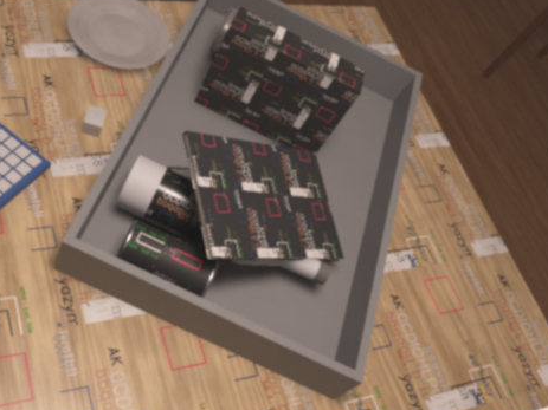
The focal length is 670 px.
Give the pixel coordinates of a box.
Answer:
(279, 83)

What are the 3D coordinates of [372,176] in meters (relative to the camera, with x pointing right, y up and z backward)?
(0.159, 0.046, -1.121)

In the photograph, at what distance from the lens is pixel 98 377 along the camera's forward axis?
0.768m

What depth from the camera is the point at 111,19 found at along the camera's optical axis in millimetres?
1074

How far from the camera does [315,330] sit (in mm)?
922

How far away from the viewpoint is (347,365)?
85.9cm

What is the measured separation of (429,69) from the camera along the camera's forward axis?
2600mm

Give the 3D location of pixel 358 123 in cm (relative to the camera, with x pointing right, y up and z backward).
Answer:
(14.3, 14.1, -117.6)

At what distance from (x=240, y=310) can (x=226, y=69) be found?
358 millimetres

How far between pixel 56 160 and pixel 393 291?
0.528 metres

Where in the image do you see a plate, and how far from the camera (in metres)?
[117,31], 1.066 metres

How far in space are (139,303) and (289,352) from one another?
0.196 metres

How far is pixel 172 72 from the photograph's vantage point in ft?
3.500

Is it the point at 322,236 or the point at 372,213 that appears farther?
the point at 372,213

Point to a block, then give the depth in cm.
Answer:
[94, 121], 92.8 cm

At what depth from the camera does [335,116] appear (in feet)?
3.313

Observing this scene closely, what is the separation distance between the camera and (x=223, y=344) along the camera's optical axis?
0.845 metres

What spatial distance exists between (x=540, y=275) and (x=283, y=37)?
1.587 meters
